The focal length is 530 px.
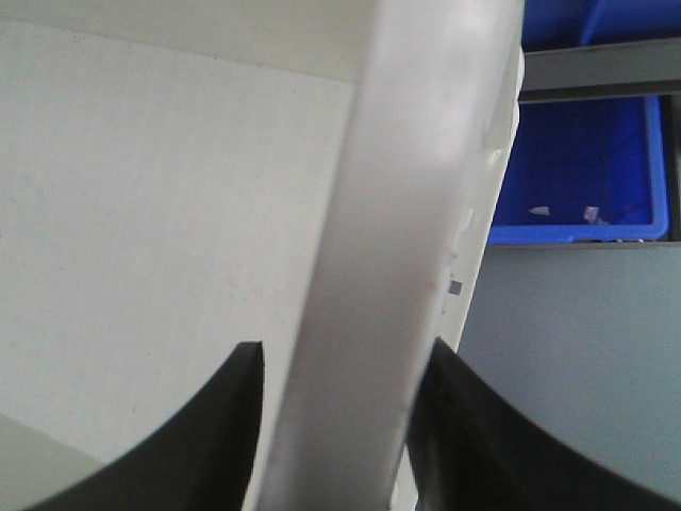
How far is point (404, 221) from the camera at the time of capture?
0.079 m

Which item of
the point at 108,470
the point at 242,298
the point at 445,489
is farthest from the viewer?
the point at 242,298

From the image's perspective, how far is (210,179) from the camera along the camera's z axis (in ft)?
1.027

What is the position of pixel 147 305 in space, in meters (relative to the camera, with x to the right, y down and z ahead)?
(-0.116, 0.040, 0.319)

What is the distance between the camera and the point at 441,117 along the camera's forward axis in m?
0.078

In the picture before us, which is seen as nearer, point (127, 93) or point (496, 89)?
point (496, 89)

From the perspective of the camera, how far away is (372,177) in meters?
0.079

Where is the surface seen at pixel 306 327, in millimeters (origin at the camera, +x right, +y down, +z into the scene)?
(-5, 14, 82)

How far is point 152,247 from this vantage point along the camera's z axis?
32.2 cm

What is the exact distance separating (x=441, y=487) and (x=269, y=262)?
204 mm

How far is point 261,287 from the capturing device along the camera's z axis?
0.970ft

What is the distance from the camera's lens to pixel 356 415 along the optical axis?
0.085 m

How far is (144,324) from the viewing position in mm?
318

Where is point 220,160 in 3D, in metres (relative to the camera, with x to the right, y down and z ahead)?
(-0.070, -0.046, 0.311)

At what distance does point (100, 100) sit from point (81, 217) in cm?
7.5

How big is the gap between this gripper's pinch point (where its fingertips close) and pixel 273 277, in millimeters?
176

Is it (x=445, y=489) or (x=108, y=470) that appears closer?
(x=108, y=470)

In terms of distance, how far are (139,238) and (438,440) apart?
26.6 centimetres

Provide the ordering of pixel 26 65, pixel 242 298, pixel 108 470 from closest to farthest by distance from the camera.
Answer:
1. pixel 108 470
2. pixel 242 298
3. pixel 26 65

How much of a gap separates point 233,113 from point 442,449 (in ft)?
0.807

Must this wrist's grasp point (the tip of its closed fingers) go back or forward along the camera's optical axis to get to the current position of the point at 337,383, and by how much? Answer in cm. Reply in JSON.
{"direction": "back", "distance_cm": 3.8}

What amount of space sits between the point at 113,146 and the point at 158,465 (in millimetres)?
300

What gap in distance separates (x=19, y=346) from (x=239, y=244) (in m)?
0.165

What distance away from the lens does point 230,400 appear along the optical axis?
0.088 meters

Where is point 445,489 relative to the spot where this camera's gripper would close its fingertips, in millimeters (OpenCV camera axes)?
(20, 17, -20)

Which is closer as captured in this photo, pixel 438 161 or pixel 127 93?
pixel 438 161

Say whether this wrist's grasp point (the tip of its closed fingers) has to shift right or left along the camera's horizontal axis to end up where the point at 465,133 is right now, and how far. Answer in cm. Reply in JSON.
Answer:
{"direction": "right", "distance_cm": 1.8}
